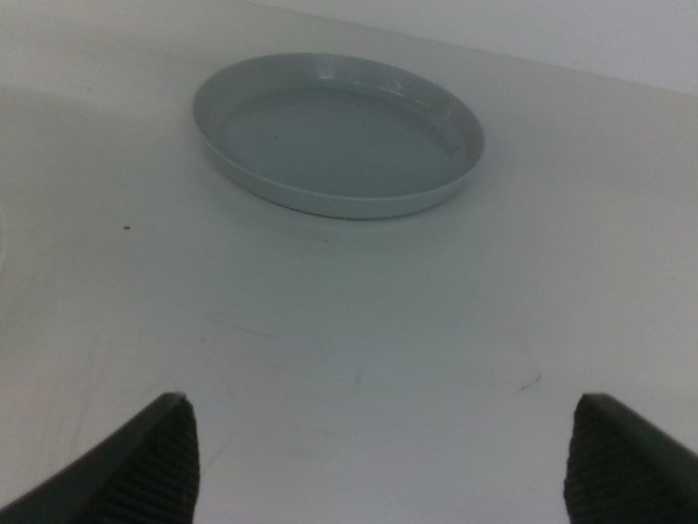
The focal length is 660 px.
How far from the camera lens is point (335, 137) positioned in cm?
43.3

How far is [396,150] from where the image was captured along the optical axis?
43.0 cm

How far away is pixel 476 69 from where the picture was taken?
0.563m

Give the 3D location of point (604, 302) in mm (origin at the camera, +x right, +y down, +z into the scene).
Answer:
(131, 21, 340)

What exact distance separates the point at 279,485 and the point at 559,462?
10.9 centimetres

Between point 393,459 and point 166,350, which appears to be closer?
point 393,459

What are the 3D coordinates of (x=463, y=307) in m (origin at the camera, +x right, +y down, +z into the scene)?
(0.056, 0.022, 0.322)

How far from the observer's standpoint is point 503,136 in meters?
0.474

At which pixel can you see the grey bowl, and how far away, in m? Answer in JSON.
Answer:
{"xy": [339, 131], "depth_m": 0.439}

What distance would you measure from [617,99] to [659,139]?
66 millimetres

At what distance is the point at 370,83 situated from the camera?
487mm

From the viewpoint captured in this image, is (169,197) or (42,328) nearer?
(42,328)

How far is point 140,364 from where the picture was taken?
268 millimetres

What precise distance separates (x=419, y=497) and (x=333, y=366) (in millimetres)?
68

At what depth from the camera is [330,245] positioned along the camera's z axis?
1.140 ft

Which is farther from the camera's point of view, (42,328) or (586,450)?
(42,328)

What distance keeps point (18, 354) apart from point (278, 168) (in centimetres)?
18.5

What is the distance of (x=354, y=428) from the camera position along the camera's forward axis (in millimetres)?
257
